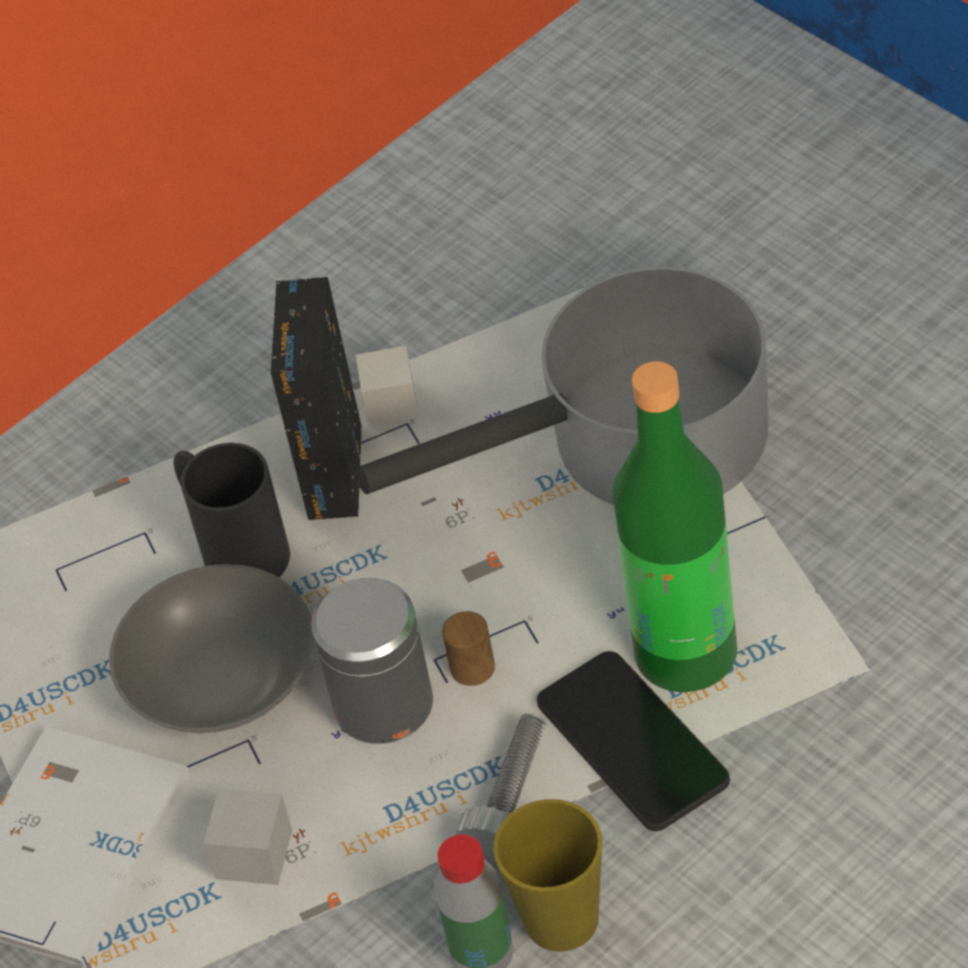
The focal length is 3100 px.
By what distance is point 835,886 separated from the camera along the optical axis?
84.09 inches

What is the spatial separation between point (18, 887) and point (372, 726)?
27.5 cm

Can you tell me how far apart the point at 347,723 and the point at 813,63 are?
779mm

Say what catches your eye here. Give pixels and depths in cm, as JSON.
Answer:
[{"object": "book", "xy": [76, 840], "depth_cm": 222.0}, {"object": "cylinder", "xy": [468, 648], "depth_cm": 224.3}]

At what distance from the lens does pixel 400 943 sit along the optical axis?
2.15m

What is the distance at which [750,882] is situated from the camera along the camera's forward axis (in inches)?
84.48

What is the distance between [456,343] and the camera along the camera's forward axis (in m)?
2.50

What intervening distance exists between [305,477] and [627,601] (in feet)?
0.96

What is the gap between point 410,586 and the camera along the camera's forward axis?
7.700 feet

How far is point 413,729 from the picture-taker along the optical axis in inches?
88.64

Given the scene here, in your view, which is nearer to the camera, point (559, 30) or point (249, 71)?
point (559, 30)

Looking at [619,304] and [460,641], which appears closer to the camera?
[460,641]

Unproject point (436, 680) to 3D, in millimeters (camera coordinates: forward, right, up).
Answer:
(2288, -35, -145)

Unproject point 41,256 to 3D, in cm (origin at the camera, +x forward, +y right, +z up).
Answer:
(351.2, -50.1, 25.8)

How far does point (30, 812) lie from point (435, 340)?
0.53 metres

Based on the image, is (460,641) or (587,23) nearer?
(460,641)

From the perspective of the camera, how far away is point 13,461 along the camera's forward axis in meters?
2.48

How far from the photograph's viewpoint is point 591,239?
2560 millimetres
